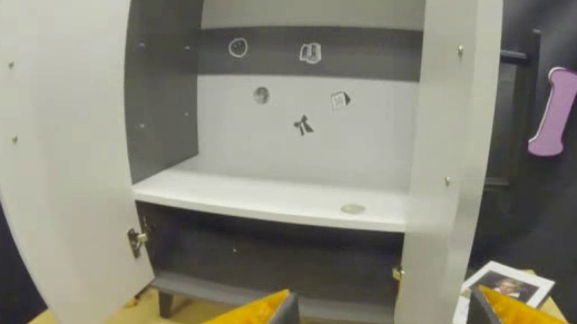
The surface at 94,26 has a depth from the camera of 17.0 in.
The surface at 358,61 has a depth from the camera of 26.3 in.
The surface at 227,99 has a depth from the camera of 30.3 in.
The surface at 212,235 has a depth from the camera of 32.8 in.
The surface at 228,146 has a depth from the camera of 31.6 in.
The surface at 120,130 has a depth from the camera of 21.6 in.
